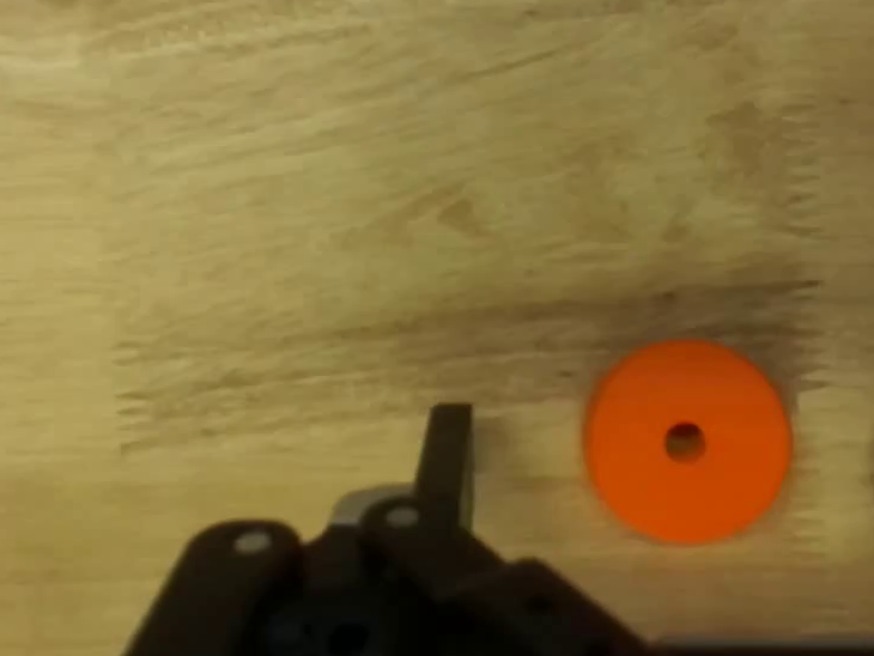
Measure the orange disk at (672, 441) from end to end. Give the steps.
Real size ≈ 3.7 cm
Opposite edges: (584, 441), (790, 441)
Size in the image = 790 − 584 = 206 px
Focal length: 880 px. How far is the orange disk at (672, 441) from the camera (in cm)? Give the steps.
Distance from the camera = focal length × real size / size in the image = 880 × 3.7 / 206 = 15.8 cm
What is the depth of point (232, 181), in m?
0.168
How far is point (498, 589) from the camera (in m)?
0.094
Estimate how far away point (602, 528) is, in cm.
17.0
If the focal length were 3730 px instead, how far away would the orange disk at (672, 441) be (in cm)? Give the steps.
Distance from the camera = focal length × real size / size in the image = 3730 × 3.7 / 206 = 67.0 cm
